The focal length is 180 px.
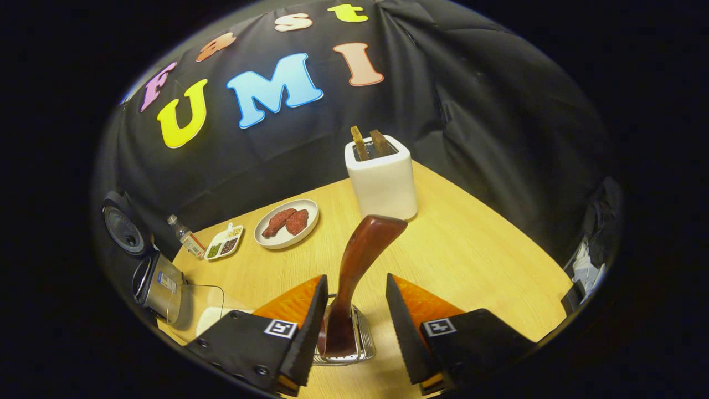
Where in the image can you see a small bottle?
(186, 239)

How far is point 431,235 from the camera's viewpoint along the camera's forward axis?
31.9 cm

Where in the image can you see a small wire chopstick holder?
(363, 346)

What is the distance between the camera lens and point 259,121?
59.1 cm

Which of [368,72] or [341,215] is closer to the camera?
[341,215]

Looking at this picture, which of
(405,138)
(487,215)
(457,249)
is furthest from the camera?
(405,138)

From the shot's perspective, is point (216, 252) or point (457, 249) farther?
point (216, 252)

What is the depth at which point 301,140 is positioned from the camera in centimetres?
68.1

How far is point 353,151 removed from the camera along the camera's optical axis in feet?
1.286

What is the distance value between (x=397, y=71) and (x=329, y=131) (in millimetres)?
490

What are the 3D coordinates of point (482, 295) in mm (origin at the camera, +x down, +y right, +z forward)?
(153, 183, 179)

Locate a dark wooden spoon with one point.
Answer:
(366, 239)

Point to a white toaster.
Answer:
(382, 178)

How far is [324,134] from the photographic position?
0.697 m

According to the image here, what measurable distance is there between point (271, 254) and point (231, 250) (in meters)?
0.170

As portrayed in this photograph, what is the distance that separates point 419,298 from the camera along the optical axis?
103 mm

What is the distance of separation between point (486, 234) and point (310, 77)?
0.850m

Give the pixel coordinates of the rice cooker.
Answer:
(159, 284)

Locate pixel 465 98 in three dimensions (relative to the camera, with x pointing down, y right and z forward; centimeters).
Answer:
(-52.0, 47.6, 54.7)

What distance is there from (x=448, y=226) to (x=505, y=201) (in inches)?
18.89

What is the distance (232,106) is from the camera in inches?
20.20

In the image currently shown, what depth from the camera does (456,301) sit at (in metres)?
0.190
